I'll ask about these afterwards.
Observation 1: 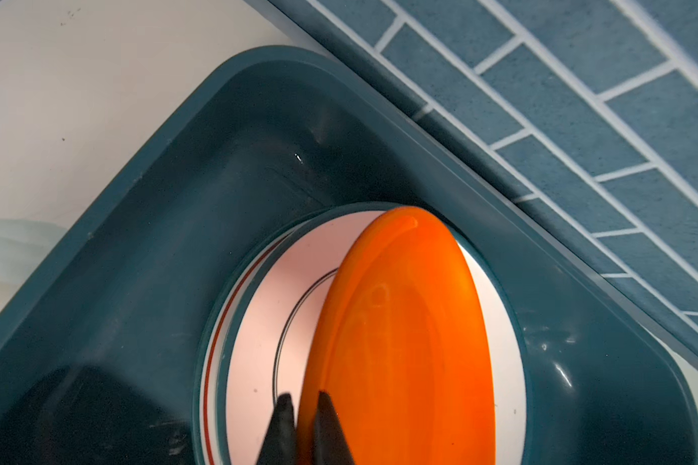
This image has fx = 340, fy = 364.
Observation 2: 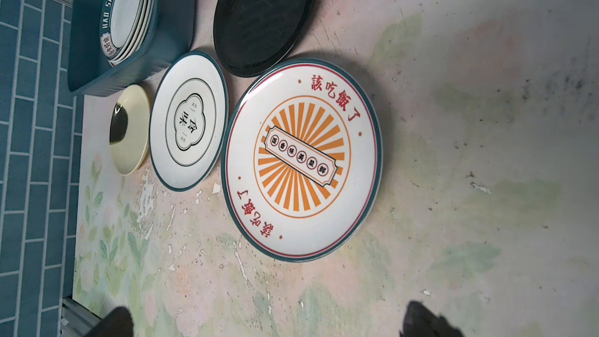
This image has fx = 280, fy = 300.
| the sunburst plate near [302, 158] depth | 0.273 m |
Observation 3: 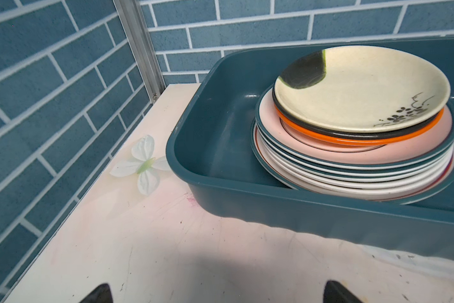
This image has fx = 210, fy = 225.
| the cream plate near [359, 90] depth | 0.238 m |
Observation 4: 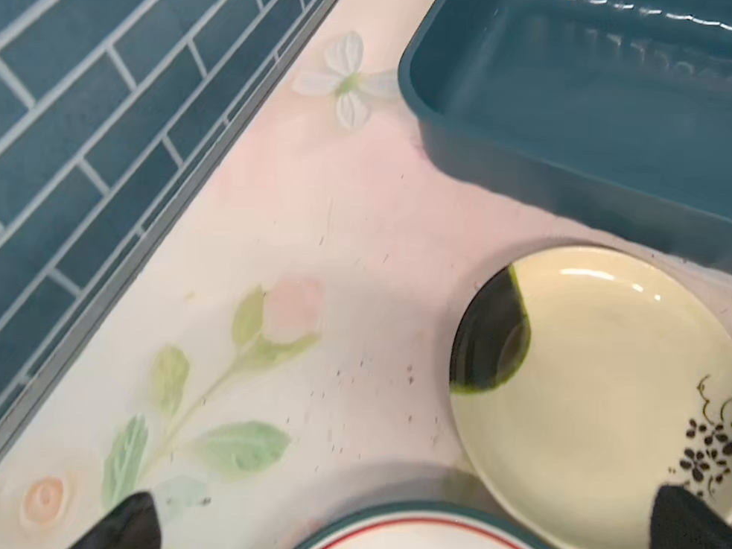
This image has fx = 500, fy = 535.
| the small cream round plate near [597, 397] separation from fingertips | 0.210 m |
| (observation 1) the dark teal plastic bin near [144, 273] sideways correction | Left by 0.087 m |
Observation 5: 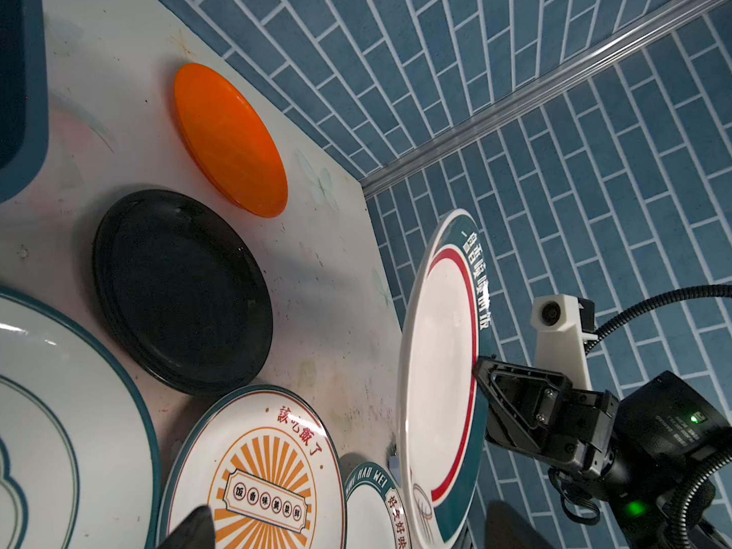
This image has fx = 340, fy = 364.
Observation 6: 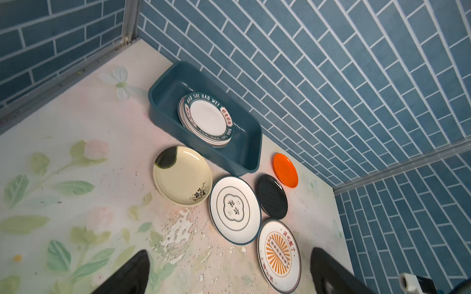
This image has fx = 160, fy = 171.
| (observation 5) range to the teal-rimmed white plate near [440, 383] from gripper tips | 0.133 m |
